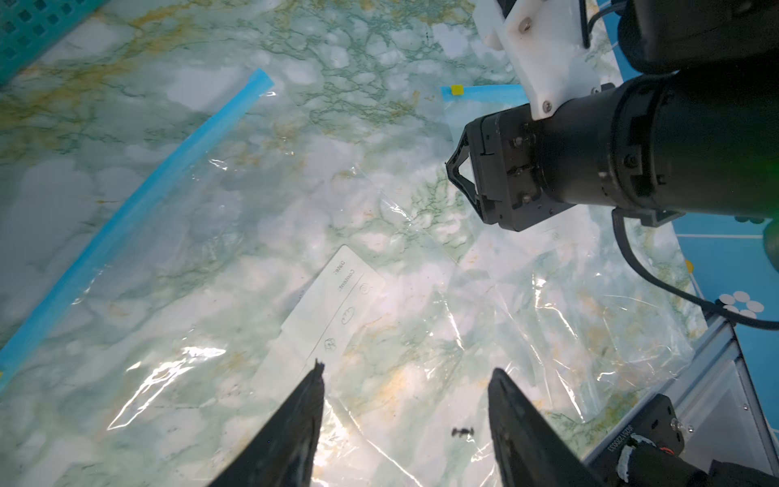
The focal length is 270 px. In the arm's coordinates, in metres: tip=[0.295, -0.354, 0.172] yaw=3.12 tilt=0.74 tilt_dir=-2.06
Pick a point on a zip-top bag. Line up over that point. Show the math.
Zip-top bag: at (210, 274)
Going straight down, the gripper lands at: (333, 323)
Offset right in the picture ≈ -0.095 m
Offset up in the picture ≈ 0.039 m
Picture right, in the arm's axes = (cos(yaw), sin(yaw)) = (cos(3.12), sin(3.12)) = (-1.000, 0.022)
Picture up, in the arm's axes = (-sin(yaw), cos(yaw)) = (-0.022, -1.000)
Move = offset right · picture right + offset up · picture up = -0.095 · (-1.000, 0.022) + 0.039 · (-0.022, -1.000) = (0.094, -0.041) m
Target = tip + move = (0.295, -0.354) + (0.094, -0.041) = (0.389, -0.395) m
Length of the move = √(0.094² + (-0.041)²) = 0.103 m
Lined up already (within 0.02 m)? 0.103 ≥ 0.02, so no
